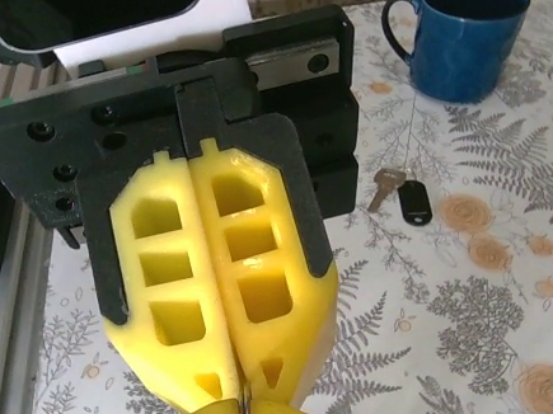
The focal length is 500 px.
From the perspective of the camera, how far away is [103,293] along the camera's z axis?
4.02 inches

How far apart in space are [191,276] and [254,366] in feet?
0.082

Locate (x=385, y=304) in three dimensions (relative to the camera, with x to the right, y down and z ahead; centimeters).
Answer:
(7.3, 6.6, 33.7)

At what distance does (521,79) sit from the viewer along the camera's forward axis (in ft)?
1.696

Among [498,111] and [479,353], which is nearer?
[479,353]

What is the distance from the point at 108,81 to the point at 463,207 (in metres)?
0.332

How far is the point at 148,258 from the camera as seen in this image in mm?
106

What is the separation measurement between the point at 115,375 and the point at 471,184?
1.013 feet

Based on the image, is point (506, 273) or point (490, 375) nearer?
point (490, 375)

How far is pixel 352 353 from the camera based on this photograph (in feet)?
1.025

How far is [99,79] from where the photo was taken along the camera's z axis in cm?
12.7

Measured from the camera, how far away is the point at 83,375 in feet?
0.991

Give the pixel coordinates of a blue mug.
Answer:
(459, 17)

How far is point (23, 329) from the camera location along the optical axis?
13.02 inches

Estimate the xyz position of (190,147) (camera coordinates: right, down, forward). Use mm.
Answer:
(-20, -14, 115)

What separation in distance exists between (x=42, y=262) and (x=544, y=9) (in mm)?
616

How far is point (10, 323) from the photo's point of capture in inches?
13.15

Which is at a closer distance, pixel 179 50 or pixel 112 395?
pixel 179 50
